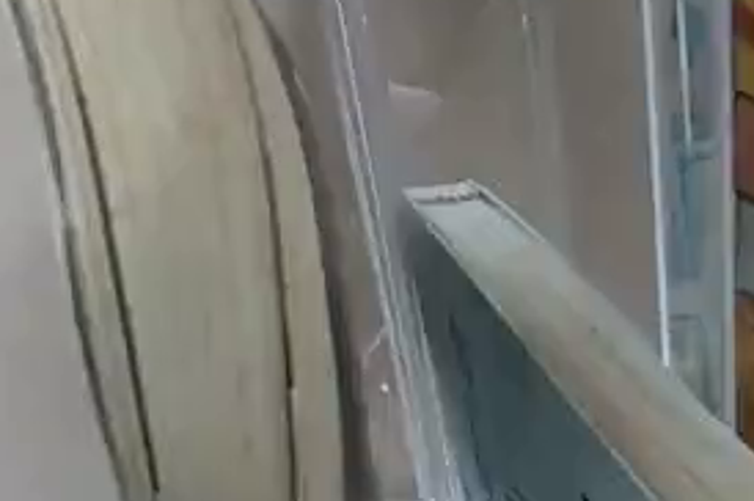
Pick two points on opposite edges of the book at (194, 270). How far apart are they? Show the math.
Real size ≈ 2.2 cm
Endpoints: (75, 300), (318, 241)
Size in pixels = √((318 - 75)² + (300 - 241)²) = 250 px
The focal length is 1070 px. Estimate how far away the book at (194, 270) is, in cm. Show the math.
Depth = focal length · real size / size in pixels = 1070 · 2.2 / 250 = 9.4 cm
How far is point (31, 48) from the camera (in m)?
0.090
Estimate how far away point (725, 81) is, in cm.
15.4
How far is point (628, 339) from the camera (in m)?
0.192
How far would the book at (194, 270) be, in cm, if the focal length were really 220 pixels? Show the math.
Depth = focal length · real size / size in pixels = 220 · 2.2 / 250 = 1.9 cm
